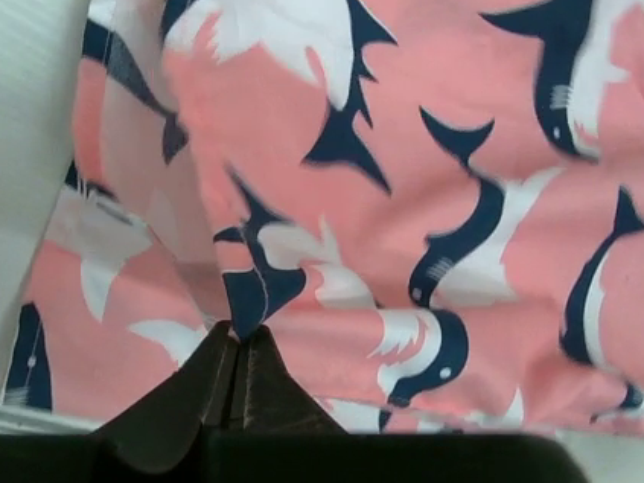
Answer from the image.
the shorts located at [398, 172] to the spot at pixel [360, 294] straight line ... 6.8 centimeters
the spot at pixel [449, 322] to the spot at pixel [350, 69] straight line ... 15.3 centimeters
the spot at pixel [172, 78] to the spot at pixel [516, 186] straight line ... 20.7 centimeters
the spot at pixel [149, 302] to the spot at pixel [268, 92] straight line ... 12.4 centimeters
